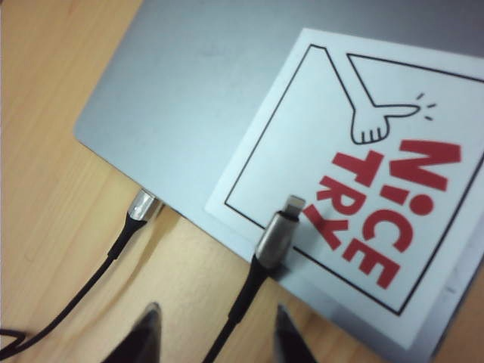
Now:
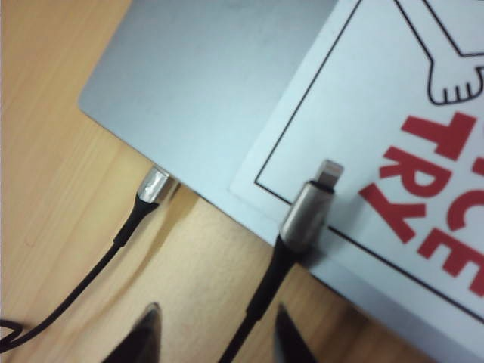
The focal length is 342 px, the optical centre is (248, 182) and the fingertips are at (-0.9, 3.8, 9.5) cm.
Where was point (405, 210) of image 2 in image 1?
[334, 225]
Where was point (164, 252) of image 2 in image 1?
[152, 262]
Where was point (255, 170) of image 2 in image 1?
[224, 193]
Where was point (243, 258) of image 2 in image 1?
[219, 266]
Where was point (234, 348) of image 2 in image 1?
[218, 347]
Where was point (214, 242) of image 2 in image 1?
[194, 253]
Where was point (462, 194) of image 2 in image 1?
[373, 213]
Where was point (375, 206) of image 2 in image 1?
[313, 222]
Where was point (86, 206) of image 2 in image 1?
[82, 223]
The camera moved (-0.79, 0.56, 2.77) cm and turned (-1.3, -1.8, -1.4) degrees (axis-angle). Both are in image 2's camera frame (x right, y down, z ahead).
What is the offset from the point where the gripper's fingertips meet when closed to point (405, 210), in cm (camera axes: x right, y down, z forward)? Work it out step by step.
Match in image 1: (334, 225)
Lens distortion: small
With the camera's turn undone = (334, 225) rotated by (1.3, 1.8, 1.4) degrees = (344, 220)
Parallax in x = 344 − 405 = -61 px
Pixels from centre = 344 − 248 = 96 px
Depth = (focal length × move right − pixels from centre × move ahead) ÷ parallax = (342 × (-0.79) − 96 × 2.77) ÷ (-61) = (-270.18 − 265.92) ÷ (-61) = -536.1 ÷ (-61) = 8.8 cm
Right of the camera = (x − centre x) × depth ÷ focal length = (405 − 248) × 8.8 ÷ 342 = 4.0 cm
Down from the camera = (y − centre y) × depth ÷ focal length = (210 − 182) × 8.8 ÷ 342 = 0.7 cm
Offset = (right, down, depth) − fingertips = (4.0, 0.7, 8.8) − (-0.9, 3.8, 9.5) = (4.9, -3.1, -0.7) cm
If I closed now, would that point be between the fingertips? no
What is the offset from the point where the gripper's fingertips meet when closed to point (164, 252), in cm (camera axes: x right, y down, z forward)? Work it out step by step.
Match in image 1: (152, 262)
Lens distortion: small
With the camera's turn undone = (152, 262) rotated by (1.3, 1.8, 1.4) degrees = (162, 251)
Parallax in x = 162 − 164 = -2 px, too small to triangulate
Depth ≈ 15.9 cm
Right of the camera = (x − centre x) × depth ÷ focal length = (164 − 248) × 15.9 ÷ 342 = -3.9 cm
Down from the camera = (y − centre y) × depth ÷ focal length = (252 − 182) × 15.9 ÷ 342 = 3.3 cm
Offset = (right, down, depth) − fingertips = (-3.9, 3.3, 15.9) − (-0.9, 3.8, 9.5) = (-3.0, -0.5, 6.4) cm
If I closed now, would that point be between the fingertips? no
